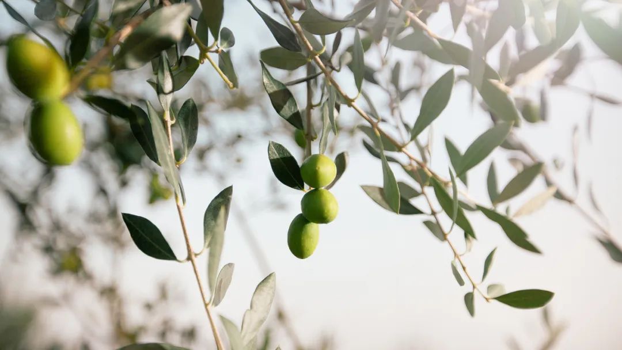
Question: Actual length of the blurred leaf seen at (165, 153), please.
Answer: Roughly 41 millimetres

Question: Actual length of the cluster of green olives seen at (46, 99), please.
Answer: Roughly 45 millimetres

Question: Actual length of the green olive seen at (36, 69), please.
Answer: Roughly 25 millimetres

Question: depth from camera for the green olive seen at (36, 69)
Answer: Roughly 232 millimetres

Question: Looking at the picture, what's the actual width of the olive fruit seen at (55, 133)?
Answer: Roughly 18 millimetres

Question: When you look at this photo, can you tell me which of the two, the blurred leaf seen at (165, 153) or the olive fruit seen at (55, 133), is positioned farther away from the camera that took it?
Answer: The blurred leaf

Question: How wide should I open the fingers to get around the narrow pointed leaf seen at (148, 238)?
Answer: Roughly 13 millimetres

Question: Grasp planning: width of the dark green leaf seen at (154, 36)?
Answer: Roughly 12 millimetres

